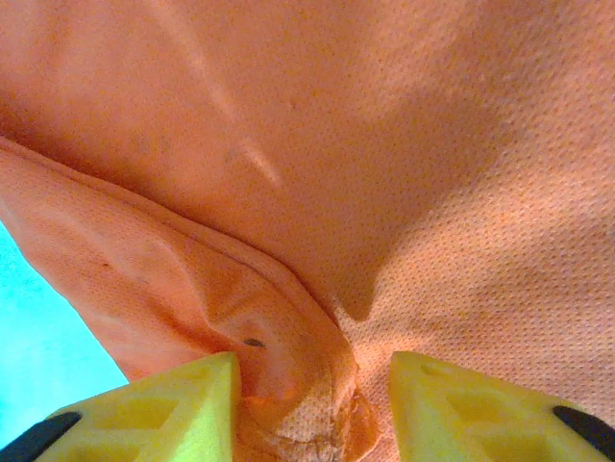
Q1. Tell me how far into the scene the surface at (424, 260) sits, measured from the camera.
Options: 21 centimetres | 14 centimetres | 9 centimetres | 33 centimetres
A1. 9 centimetres

Q2. How far away does the surface at (503, 56) sit from the point where this was shot?
Options: 3 centimetres | 13 centimetres | 6 centimetres
A2. 6 centimetres

Q3. I'd like the distance from the camera to the surface at (528, 38).
Options: 1 centimetre | 3 centimetres | 2 centimetres | 6 centimetres
A3. 6 centimetres

Q4. Looking at this photo, is the surface at (53, 373) or the surface at (550, 52) farther from where the picture was taken?
Options: the surface at (53, 373) | the surface at (550, 52)
A4. the surface at (53, 373)

Q5. Give me the range from the camera to the surface at (27, 101).
Options: 12 centimetres | 7 centimetres | 21 centimetres
A5. 12 centimetres

Q6. distance the surface at (528, 38) and the surface at (336, 24)
Options: 3 centimetres | 2 centimetres
A6. 3 centimetres

Q7. What's the depth of the surface at (336, 24) in this frame?
Options: 7 centimetres | 10 centimetres | 15 centimetres | 21 centimetres
A7. 7 centimetres

